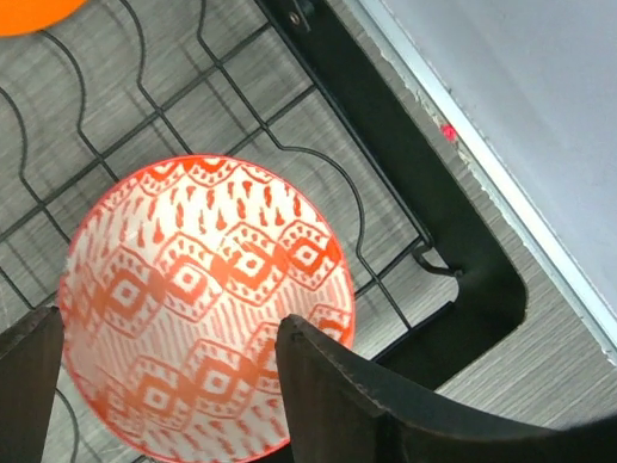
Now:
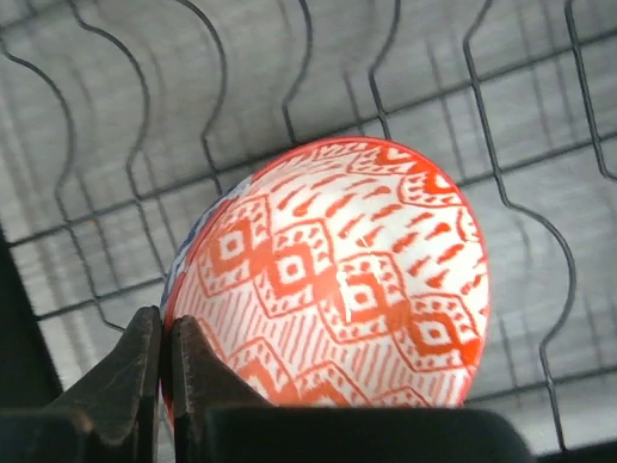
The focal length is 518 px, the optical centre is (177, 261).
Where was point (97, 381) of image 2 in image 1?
on the gripper
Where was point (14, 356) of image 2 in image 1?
out of view
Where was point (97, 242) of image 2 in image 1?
out of view
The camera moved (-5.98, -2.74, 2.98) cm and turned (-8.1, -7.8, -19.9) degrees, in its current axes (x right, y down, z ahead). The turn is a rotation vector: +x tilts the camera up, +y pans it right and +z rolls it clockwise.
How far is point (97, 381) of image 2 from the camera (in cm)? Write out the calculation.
Same point in image 1: it moves with the camera, so can't triangulate
Depth ≈ 9.3 cm
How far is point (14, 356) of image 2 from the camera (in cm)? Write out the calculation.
Same point in image 1: out of view, so can't triangulate
Depth ≈ 22.0 cm
